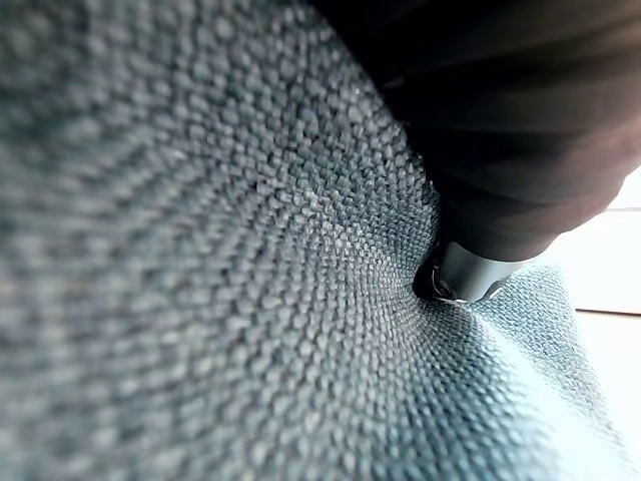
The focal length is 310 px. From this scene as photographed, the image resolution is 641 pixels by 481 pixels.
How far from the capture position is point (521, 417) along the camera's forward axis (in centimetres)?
6.8

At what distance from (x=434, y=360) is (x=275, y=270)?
47 mm

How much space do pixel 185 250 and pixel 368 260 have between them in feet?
0.122

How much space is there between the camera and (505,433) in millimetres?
65

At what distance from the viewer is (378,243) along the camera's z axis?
70 millimetres

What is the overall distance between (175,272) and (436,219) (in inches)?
2.30

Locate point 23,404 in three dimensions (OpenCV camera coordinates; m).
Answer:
(-0.037, 0.018, 0.037)

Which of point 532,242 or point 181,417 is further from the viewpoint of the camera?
point 532,242

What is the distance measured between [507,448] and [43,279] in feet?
0.275

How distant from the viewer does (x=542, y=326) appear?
106 mm

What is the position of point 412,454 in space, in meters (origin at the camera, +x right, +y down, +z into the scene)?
(0.016, 0.038, 0.060)

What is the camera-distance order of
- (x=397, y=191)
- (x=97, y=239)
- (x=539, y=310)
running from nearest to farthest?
1. (x=97, y=239)
2. (x=397, y=191)
3. (x=539, y=310)

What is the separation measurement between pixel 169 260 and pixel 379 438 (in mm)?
50

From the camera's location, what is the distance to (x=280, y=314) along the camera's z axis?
54 mm

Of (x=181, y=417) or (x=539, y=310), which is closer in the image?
(x=181, y=417)

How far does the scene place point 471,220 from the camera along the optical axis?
71mm

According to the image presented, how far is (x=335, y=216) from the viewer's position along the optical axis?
63 mm

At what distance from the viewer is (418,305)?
84 millimetres

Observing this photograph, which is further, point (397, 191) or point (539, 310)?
point (539, 310)

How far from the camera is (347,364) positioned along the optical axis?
0.203 feet

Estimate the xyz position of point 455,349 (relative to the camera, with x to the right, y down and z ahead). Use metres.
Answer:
(0.032, 0.023, 0.079)

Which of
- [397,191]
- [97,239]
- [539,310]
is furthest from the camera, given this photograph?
[539,310]

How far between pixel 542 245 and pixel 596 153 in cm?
2.5
